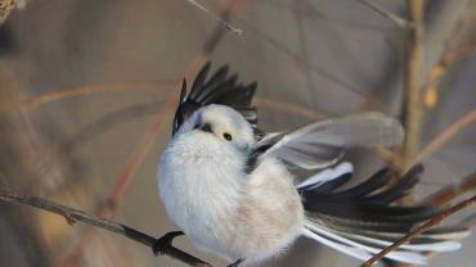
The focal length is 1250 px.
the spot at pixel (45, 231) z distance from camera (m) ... 0.53
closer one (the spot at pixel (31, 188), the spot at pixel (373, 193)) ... spot at pixel (373, 193)
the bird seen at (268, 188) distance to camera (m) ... 0.41
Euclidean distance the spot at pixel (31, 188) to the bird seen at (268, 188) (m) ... 0.15
